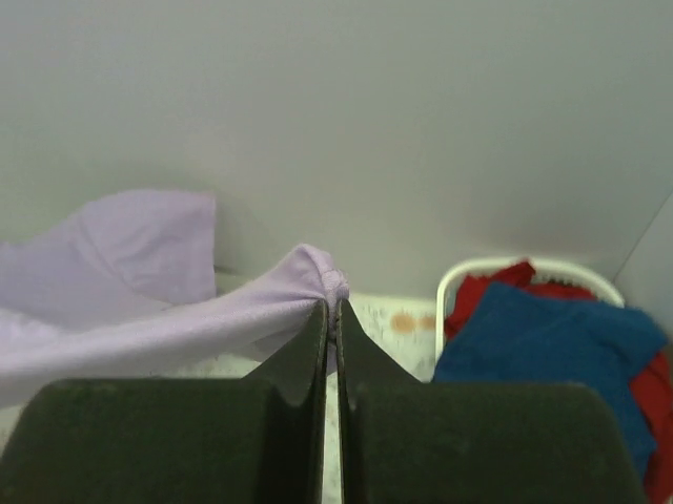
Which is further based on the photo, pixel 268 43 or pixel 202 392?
pixel 268 43

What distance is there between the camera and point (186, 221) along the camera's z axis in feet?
1.991

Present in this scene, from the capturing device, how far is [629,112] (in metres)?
0.413

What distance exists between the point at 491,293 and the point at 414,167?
190 mm

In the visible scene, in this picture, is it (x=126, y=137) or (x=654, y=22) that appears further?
(x=126, y=137)

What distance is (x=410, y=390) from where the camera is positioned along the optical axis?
0.110ft

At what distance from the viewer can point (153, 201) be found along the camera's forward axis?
23.33 inches

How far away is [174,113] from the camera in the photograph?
1.747 feet

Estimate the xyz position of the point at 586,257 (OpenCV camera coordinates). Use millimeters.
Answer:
(344, 2, 564)

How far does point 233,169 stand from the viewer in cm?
58.2

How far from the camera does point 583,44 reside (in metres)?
0.376

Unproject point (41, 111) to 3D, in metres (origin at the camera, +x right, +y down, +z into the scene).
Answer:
(-0.417, -0.205, 0.576)

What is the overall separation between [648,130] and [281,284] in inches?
17.72

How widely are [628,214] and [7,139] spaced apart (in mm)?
883

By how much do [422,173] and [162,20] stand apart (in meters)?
0.343

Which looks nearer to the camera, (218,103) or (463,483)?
(463,483)

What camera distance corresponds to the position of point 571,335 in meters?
0.434
